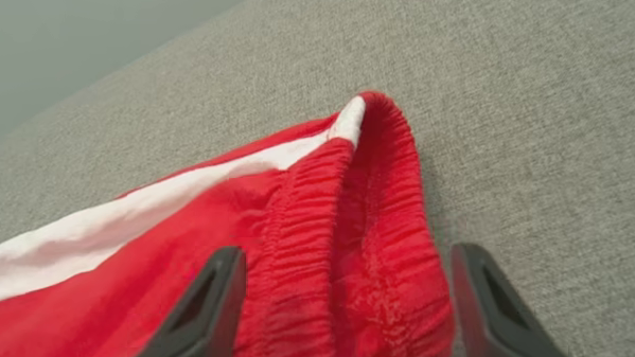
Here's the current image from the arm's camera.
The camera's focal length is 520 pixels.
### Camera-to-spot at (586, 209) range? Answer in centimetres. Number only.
14.2

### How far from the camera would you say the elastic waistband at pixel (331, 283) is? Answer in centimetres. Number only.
13.8

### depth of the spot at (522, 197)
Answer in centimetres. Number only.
15.3

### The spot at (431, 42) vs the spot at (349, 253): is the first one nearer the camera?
No.

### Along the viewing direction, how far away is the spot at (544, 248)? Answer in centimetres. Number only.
14.1

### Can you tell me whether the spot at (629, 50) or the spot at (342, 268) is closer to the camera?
spot at (342, 268)

